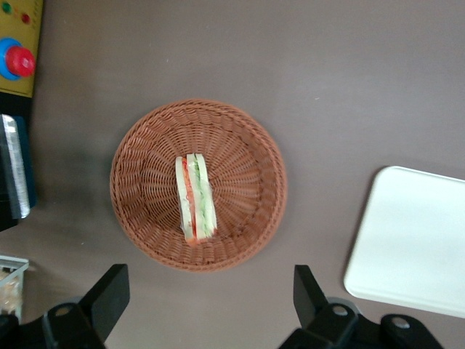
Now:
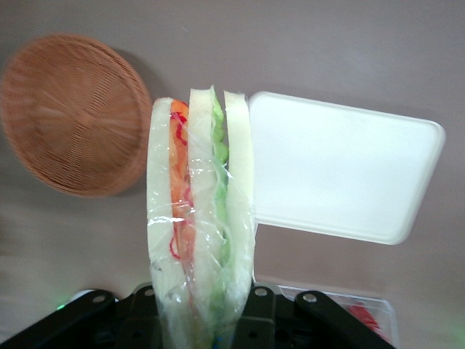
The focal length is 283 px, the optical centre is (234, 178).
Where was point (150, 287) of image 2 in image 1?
on the gripper
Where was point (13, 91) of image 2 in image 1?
[129, 154]
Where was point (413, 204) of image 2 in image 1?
out of view
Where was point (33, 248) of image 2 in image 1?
hidden
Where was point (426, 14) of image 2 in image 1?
out of view
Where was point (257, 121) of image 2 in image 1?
[384, 193]
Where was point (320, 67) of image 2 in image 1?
[453, 143]
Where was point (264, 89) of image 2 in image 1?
[395, 163]
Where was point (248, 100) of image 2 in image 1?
[376, 172]
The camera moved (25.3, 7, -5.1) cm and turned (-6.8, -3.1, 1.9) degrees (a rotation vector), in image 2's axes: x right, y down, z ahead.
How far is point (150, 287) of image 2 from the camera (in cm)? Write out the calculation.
In image 1: it moves with the camera, so can't triangulate
Depth by eye ≈ 11.8 cm
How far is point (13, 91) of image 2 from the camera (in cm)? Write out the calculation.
In image 1: (129, 154)
Lens distortion: small
Corrected for the turn = (129, 154) rotated by (6.8, 3.1, -1.9) degrees = (143, 124)
Shift in x = 143 − 13 = 130 px
Pixels from centre = 143 − 234 = -91 px
Depth = (focal length × move right − pixels from centre × move ahead) / shift = (283 × 25.3 − (-91) × (-5.1)) / 130 = (7159.9 − 464.1) / 130 = 6695.8 / 130 = 51.5 cm
